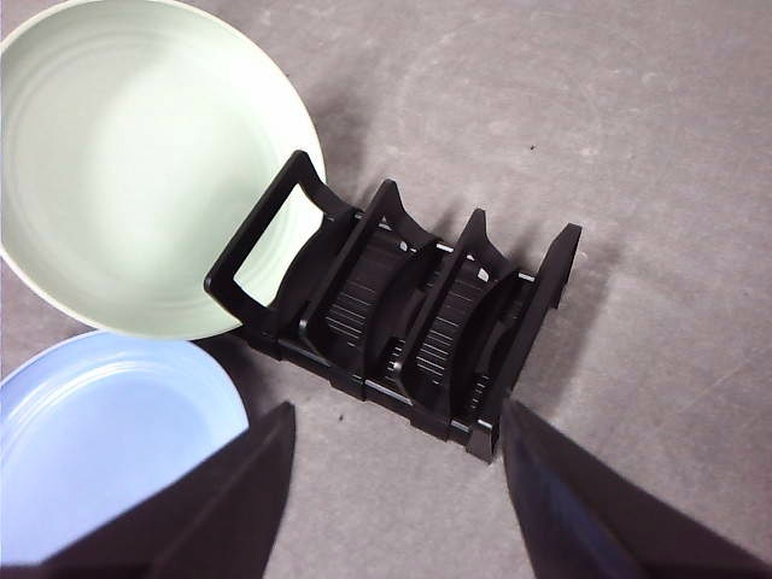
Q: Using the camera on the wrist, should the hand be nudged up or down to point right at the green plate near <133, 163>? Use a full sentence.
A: Pointing the TCP at the green plate near <133, 163> means moving it in the image up.
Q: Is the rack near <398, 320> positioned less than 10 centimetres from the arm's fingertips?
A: no
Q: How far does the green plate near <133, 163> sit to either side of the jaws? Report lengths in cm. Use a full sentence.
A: The lateral move that lines the hand up with the green plate near <133, 163> is 15.7 centimetres to the left.
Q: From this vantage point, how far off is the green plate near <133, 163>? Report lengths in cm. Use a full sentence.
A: Along the camera's viewing axis, the green plate near <133, 163> is 32.6 centimetres out.
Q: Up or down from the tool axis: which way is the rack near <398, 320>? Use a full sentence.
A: To aim directly at the rack near <398, 320>, the end effector must shift, in its own frame, down.
